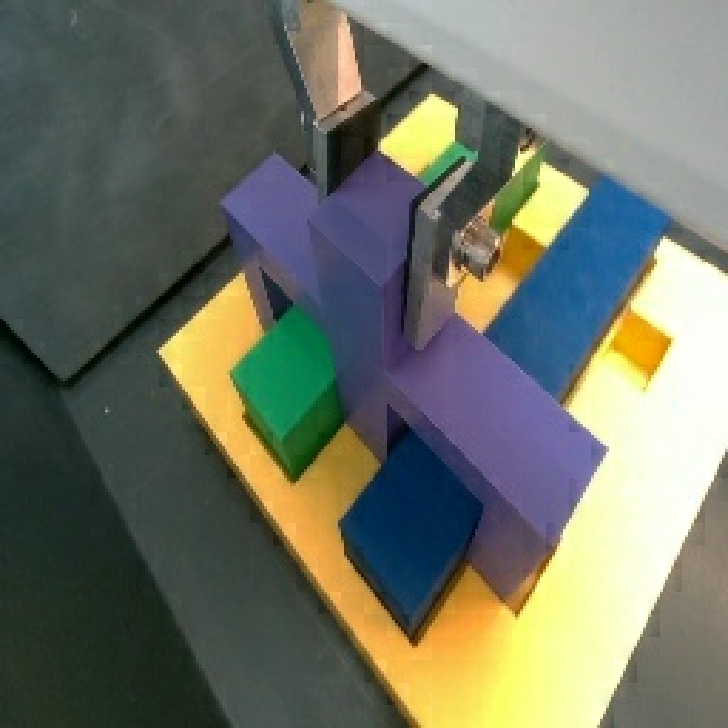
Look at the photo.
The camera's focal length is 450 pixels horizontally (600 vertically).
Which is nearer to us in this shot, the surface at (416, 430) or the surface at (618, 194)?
Looking at the surface at (416, 430) and the surface at (618, 194), what sits nearer the lens is the surface at (416, 430).
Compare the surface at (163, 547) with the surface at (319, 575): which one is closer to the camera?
In the depth comparison of the surface at (163, 547) and the surface at (319, 575), the closer one is the surface at (319, 575).
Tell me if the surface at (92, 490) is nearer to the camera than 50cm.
yes
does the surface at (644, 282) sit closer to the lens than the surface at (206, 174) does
yes
